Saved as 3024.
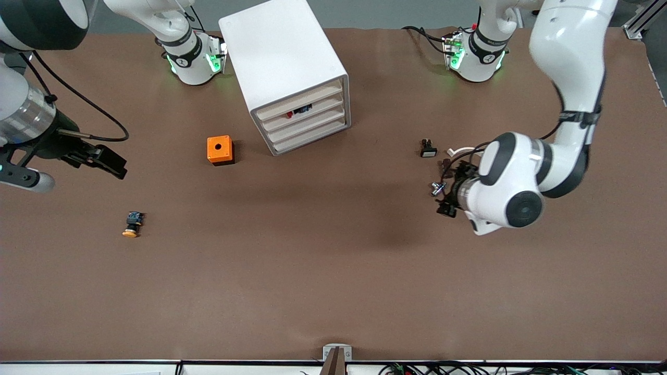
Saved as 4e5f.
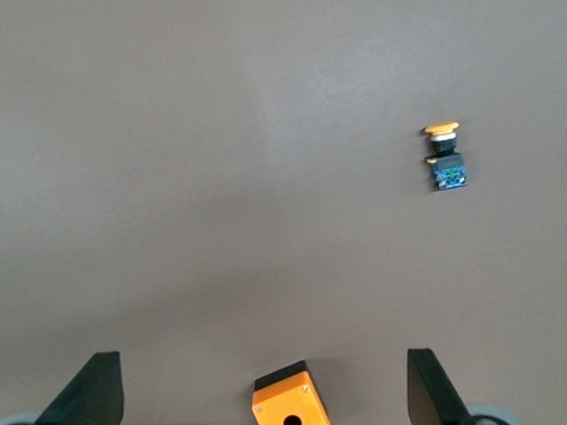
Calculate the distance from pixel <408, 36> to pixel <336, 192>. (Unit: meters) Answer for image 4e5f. 0.207 metres
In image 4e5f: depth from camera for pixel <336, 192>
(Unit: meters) 0.597 metres
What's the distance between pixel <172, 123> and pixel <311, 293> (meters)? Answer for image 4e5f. 0.271 metres
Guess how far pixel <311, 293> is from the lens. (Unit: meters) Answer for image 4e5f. 0.616 metres
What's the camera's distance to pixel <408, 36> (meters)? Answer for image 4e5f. 0.568 metres
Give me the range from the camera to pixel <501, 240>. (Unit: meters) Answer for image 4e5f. 0.606 metres
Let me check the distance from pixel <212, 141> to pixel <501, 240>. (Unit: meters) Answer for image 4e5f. 0.380 metres
